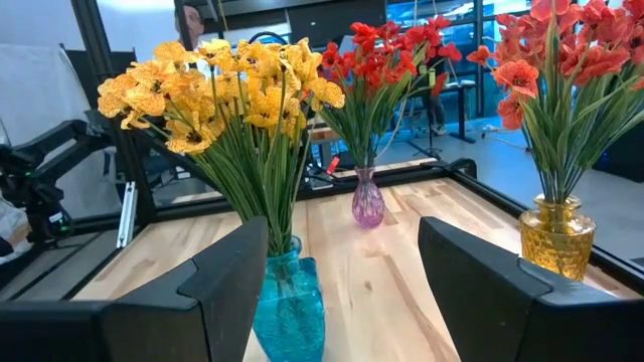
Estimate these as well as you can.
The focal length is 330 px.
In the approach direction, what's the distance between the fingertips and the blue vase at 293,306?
That'd be 13.3 centimetres.

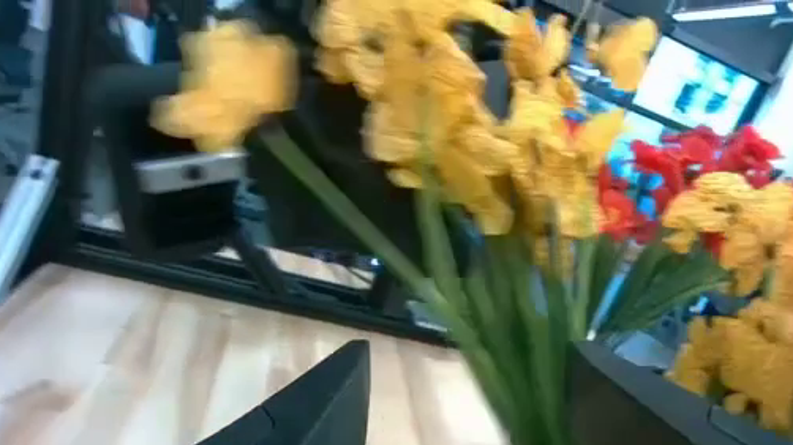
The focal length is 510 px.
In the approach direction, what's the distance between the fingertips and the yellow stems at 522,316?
That'd be 2.4 centimetres.

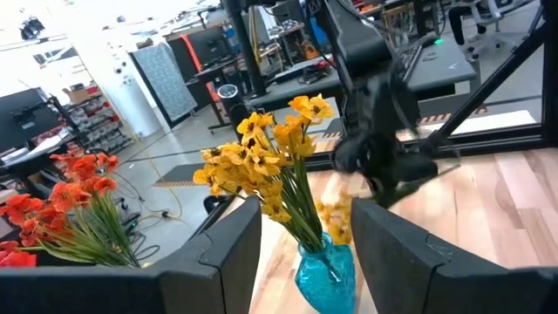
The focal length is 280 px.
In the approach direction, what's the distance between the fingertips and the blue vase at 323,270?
That'd be 19.6 centimetres.

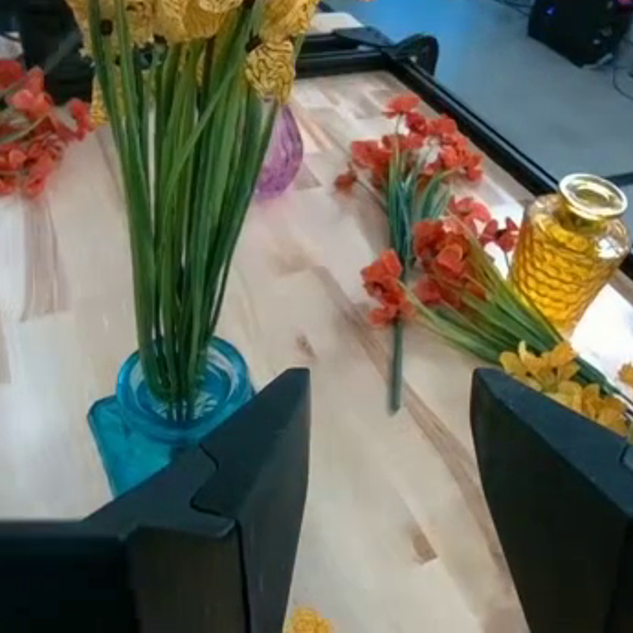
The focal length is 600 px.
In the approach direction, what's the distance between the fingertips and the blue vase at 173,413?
That'd be 8.7 centimetres.

